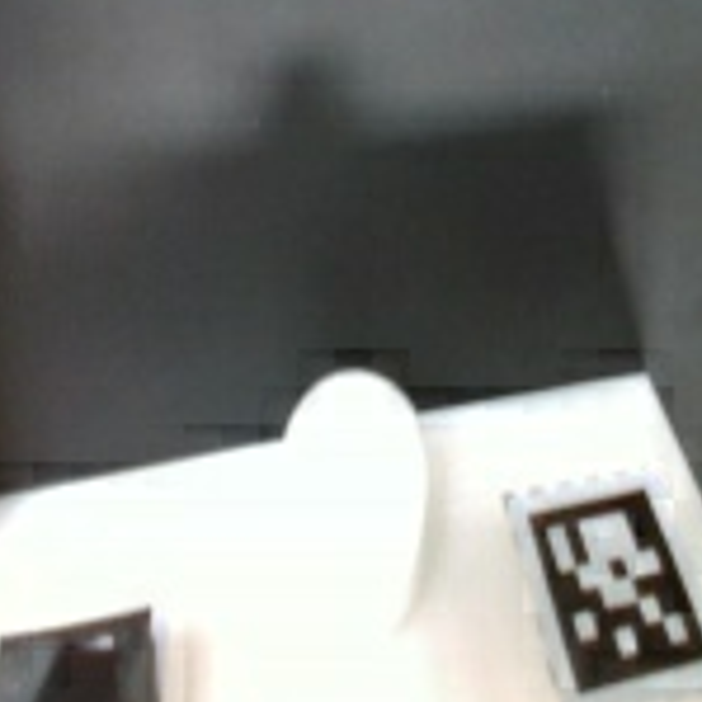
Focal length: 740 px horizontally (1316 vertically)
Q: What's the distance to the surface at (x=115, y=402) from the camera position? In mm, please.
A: 115 mm.
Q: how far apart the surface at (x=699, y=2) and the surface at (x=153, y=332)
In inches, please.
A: 3 in.
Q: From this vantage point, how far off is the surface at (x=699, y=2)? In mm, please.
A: 105 mm.
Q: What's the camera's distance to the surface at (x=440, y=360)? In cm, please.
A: 12 cm.
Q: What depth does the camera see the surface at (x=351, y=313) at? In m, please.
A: 0.12 m.
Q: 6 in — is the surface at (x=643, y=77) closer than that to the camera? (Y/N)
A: Y.
